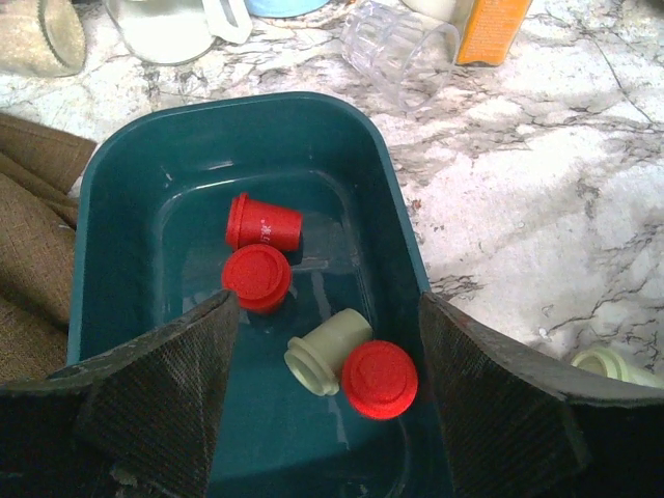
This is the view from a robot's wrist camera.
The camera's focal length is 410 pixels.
sensor-to-point at (559, 475) distance: 6.1 centimetres
the point at (181, 171) depth value: 26.4 centimetres
depth diff the point at (597, 282) - the point at (88, 454): 19.8 centimetres
the point at (278, 329) distance to camera: 24.3 centimetres
closer one (the point at (621, 287), the point at (324, 39)): the point at (621, 287)
